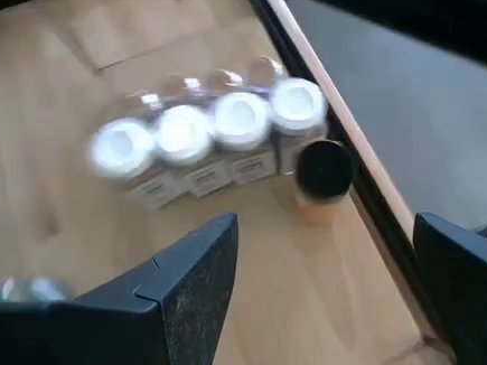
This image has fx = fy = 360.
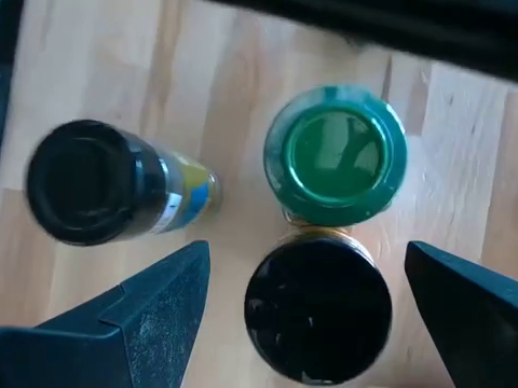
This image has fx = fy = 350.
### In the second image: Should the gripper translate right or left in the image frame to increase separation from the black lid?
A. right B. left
A

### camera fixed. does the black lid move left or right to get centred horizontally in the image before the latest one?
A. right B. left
B

